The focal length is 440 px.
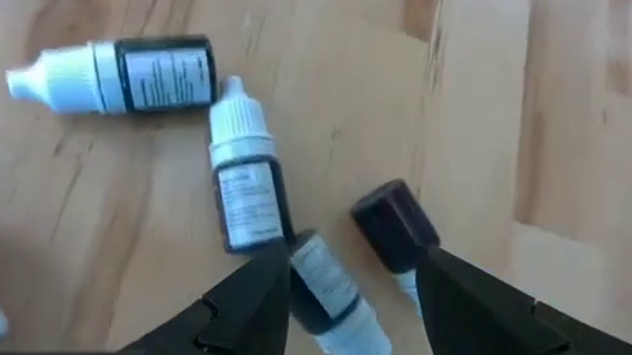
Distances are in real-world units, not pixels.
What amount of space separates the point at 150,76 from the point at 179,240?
0.144 feet

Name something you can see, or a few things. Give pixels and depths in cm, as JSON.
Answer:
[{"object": "dark-capped bottle", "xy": [394, 226], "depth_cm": 12.6}]

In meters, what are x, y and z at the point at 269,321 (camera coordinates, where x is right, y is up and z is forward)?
(-0.008, -0.025, 0.077)

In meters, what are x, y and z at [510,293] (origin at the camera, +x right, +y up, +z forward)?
(0.035, -0.021, 0.078)

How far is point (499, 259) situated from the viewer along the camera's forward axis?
0.514ft

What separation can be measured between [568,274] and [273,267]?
0.435 ft

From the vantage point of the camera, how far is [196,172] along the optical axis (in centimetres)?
12.7

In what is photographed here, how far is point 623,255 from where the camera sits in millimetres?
179

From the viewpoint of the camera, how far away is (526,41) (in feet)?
0.612

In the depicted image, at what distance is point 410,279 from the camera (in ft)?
0.421

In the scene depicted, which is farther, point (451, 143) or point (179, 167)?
point (451, 143)

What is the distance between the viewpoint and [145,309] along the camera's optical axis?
11.4cm

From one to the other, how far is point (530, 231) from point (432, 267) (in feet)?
0.293

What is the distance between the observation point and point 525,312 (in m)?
0.070

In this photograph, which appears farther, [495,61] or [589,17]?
[589,17]

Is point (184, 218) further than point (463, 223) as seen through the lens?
No

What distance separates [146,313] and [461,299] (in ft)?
0.262

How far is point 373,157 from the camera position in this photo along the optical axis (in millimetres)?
148
